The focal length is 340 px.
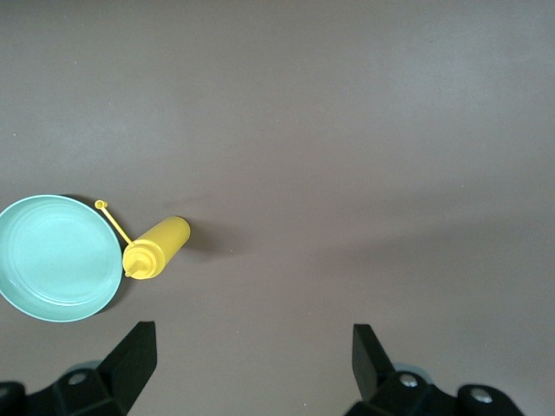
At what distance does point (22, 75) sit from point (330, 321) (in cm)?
59.2

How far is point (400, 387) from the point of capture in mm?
101

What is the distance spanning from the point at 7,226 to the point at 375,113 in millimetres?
574

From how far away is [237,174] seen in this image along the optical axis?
1.659 ft

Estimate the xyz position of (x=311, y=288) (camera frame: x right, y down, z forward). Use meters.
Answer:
(0.052, 0.127, 0.541)

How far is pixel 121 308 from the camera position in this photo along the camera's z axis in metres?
0.539

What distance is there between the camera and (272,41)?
18.66 inches

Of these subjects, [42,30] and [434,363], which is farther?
[434,363]

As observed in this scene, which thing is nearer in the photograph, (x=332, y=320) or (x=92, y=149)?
(x=92, y=149)

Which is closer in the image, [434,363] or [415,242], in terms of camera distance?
[415,242]

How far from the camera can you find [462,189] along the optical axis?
52.0cm

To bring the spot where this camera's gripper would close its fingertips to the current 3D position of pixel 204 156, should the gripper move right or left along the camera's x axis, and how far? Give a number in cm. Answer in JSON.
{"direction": "left", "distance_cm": 10.1}

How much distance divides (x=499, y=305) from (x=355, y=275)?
10.03 inches

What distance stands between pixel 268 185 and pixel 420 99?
10.19 inches

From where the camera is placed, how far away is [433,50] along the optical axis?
0.483 metres

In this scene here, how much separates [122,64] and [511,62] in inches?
22.22

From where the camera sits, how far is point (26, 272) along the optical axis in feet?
1.696

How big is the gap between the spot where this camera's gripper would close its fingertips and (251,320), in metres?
0.405

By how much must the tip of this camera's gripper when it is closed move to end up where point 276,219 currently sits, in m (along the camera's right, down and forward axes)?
(0.006, -0.044, 0.355)

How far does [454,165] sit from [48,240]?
635mm

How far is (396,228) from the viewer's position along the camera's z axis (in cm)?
52.8

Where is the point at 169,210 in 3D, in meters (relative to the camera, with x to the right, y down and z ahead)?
(-0.168, 0.001, 0.513)

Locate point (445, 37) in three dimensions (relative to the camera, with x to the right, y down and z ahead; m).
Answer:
(0.239, -0.248, 0.480)

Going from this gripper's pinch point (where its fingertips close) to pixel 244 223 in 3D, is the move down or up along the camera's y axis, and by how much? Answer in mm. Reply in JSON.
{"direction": "up", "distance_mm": 39}

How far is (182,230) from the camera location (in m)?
0.486
